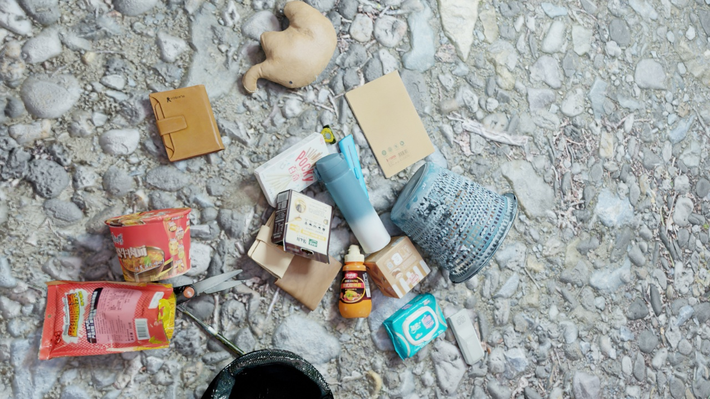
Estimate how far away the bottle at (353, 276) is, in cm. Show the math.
Edge pixels: (354, 244), (354, 318)
Real span ≈ 15.2 cm
Apparent span = 318 − 244 = 74 px
Focal length ≈ 510 px
Depth = focal length × real span ÷ apparent span = 510 × 15.2 ÷ 74 = 104.8 cm
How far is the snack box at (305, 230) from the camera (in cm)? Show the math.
Edge pixels: (300, 193), (300, 256)
Real span ≈ 12.3 cm
Apparent span = 256 − 193 = 63 px
Depth = focal length × real span ÷ apparent span = 510 × 12.3 ÷ 63 = 99.6 cm
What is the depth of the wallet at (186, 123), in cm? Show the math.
Edge pixels: (177, 88), (196, 156)
Real span ≈ 13.2 cm
Apparent span = √((196 − 177)² + (156 − 88)²) = 71 px
Depth = focal length × real span ÷ apparent span = 510 × 13.2 ÷ 71 = 94.8 cm
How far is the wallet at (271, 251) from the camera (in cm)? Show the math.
Edge pixels: (274, 216), (247, 253)
Real span ≈ 9.0 cm
Apparent span = √((274 − 247)² + (253 − 216)²) = 46 px
Depth = focal length × real span ÷ apparent span = 510 × 9.0 ÷ 46 = 99.8 cm
